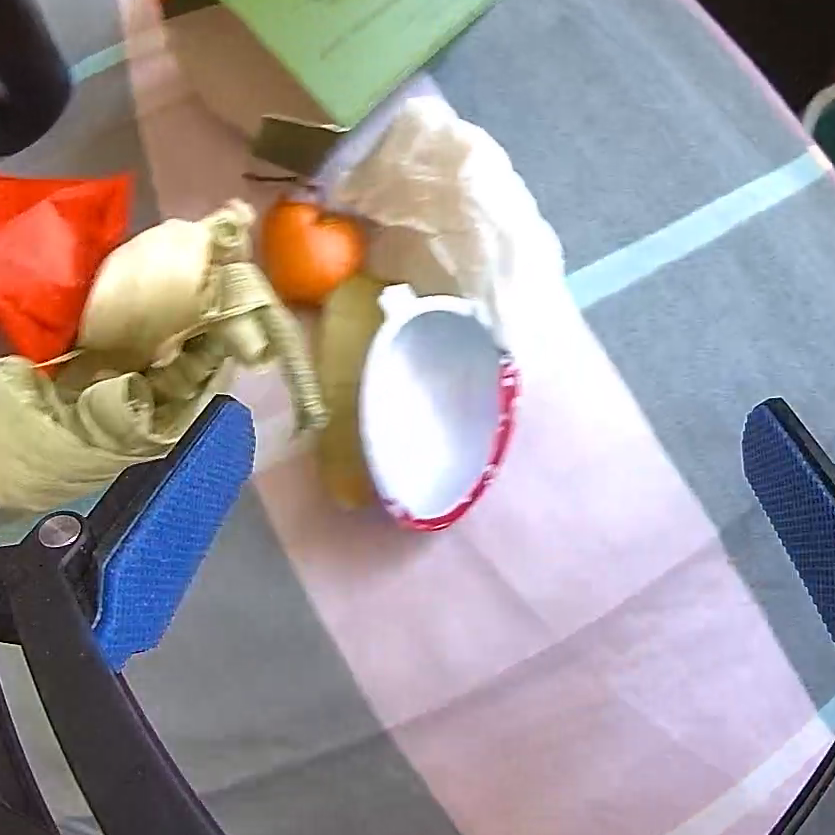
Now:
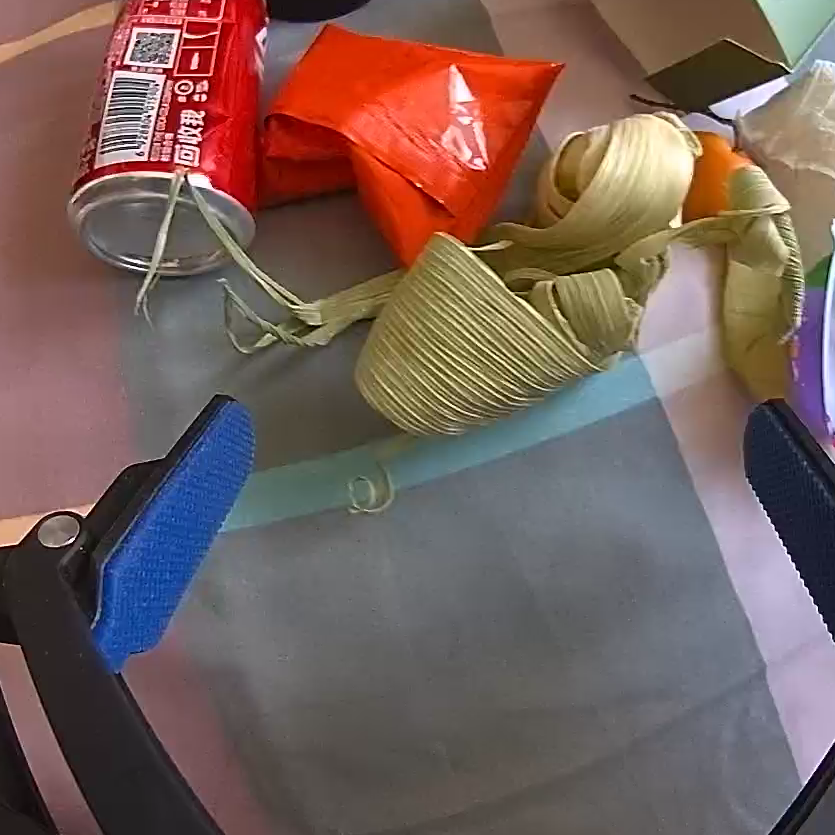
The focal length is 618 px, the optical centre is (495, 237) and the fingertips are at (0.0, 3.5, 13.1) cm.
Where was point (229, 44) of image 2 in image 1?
out of view
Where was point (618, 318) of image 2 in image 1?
[125, 420]
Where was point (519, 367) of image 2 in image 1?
[52, 462]
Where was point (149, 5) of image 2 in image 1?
out of view
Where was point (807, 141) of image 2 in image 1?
[399, 194]
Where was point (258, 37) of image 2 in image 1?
out of view
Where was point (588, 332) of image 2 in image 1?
[113, 432]
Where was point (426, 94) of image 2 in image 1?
[28, 230]
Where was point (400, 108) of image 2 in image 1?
[9, 246]
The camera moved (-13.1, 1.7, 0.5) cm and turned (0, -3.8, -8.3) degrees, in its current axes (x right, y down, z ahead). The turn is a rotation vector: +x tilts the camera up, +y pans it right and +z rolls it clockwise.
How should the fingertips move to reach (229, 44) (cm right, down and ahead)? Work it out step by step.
Match in image 1: out of view, so can't triangulate
Depth ≈ 16.8 cm
Right of the camera ≈ -8.0 cm
Down from the camera ≈ -5.8 cm
From the fingertips = (right, down, depth) - fingertips = (-8.0, -5.8, 16.8) - (0.0, 3.5, 13.1) = (-8.0, -9.3, 3.7) cm
Is that point where the fingertips would close? no
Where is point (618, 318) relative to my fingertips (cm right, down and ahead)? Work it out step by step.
Match in image 1: (125, 420)
Lens distortion: too large to triangulate
Depth ≈ 14.8 cm
Right of the camera = (x - centre x) × depth / focal length = (618 - 495) × 14.8 / 618 = 2.9 cm
Down from the camera = (y - centre y) × depth / focal length = (318 - 237) × 14.8 / 618 = 1.9 cm
From the fingertips = (right, down, depth) - fingertips = (2.9, 1.9, 14.8) - (0.0, 3.5, 13.1) = (2.9, -1.6, 1.7) cm
Is that point where the fingertips would close? no
